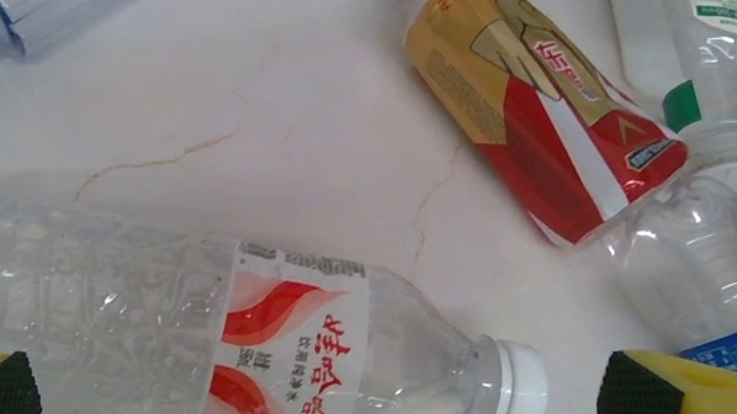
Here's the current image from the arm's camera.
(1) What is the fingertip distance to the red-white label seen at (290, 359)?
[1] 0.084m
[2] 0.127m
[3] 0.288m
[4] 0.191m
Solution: [1] 0.084m
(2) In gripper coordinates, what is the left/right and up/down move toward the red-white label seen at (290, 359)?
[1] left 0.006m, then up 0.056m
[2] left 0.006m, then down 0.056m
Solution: [2] left 0.006m, then down 0.056m
